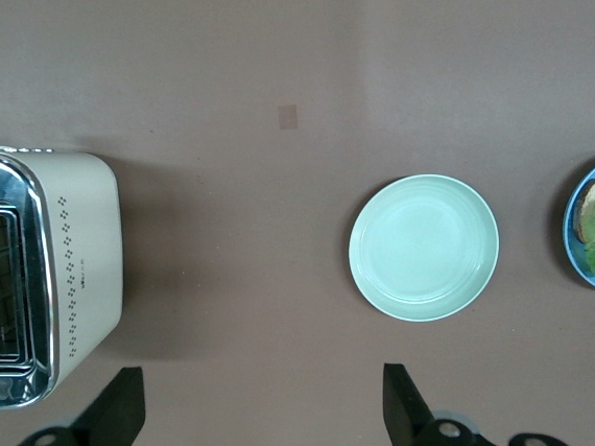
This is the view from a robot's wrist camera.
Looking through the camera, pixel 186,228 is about 541 mm away.
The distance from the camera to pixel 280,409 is 590 mm.
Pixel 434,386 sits 590 mm from the camera.
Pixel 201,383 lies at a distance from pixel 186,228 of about 229 mm.
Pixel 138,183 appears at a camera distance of 529 mm.
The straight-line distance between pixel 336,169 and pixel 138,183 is 262 mm.
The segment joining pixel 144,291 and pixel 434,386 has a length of 437 mm.
